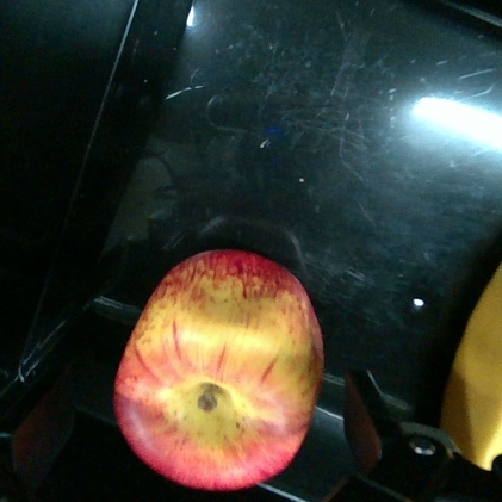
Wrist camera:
For the fingers to line up with the apple, the hand should shift 0.6 cm right.
Relative to the camera, the apple sits at a depth of 13.0 cm.
In the gripper's frame, the apple sits relative to its pointing line, up or down, at 2.3 cm up.
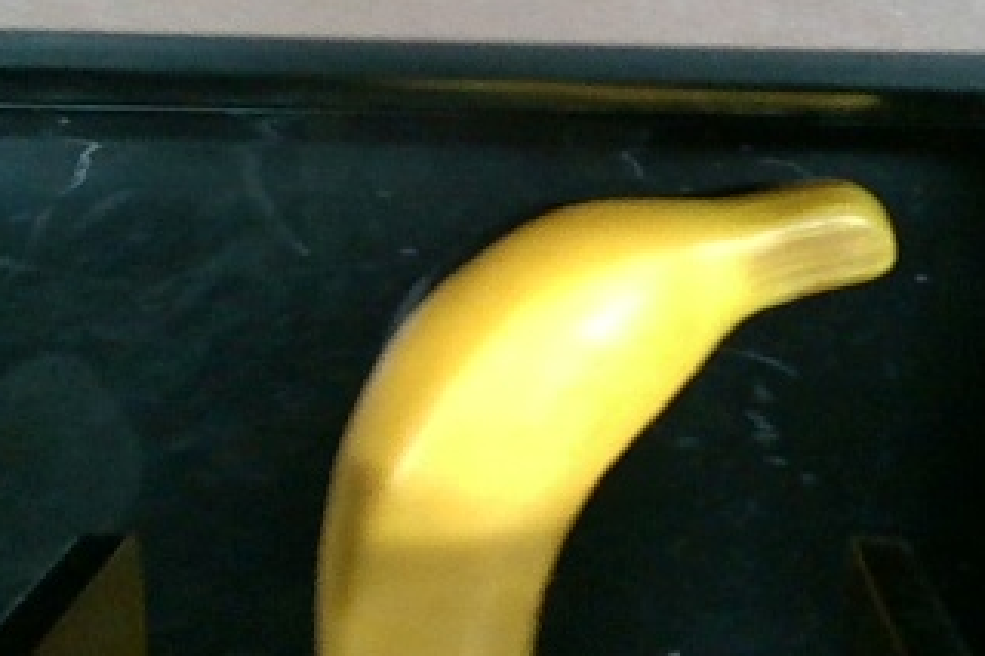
For the fingers to line up with the banana, the hand should shift 0.5 cm right.
Relative to the camera, the banana sits at a depth of 17.6 cm.
In the gripper's frame, the banana sits relative to its pointing line, up or down, at 3.0 cm up.
